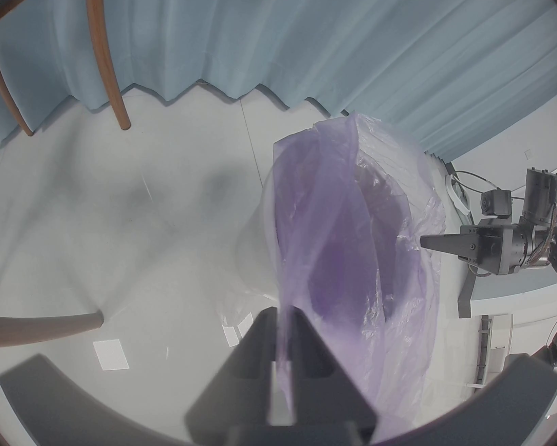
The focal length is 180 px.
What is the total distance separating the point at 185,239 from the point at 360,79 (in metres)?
0.682

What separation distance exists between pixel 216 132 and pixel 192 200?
194mm

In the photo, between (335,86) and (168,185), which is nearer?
(168,185)

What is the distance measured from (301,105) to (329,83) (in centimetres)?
13.0

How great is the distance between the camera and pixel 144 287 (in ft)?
0.851

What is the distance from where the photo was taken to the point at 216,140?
39.4cm

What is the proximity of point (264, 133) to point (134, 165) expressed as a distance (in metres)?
0.343

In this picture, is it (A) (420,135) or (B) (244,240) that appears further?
(A) (420,135)

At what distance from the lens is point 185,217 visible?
0.323 m

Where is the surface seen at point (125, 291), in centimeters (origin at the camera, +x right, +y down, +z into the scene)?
(-27.5, 12.6, 24.1)

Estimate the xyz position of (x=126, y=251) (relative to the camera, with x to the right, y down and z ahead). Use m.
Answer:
(-0.280, 0.054, 0.260)

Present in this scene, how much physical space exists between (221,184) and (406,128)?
103.9 centimetres

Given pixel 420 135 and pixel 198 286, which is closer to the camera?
pixel 198 286

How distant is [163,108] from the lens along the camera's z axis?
354mm

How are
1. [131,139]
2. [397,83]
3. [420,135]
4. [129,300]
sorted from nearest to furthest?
1. [129,300]
2. [131,139]
3. [397,83]
4. [420,135]

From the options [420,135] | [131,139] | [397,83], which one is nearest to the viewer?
[131,139]

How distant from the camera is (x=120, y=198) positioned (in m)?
0.274

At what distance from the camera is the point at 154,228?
0.293 m

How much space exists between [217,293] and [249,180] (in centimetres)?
25.6

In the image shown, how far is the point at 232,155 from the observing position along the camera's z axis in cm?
40.4

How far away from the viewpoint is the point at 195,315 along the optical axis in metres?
0.285

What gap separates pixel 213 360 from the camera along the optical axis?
10.62 inches

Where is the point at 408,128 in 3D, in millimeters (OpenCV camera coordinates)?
(731, -527, 773)
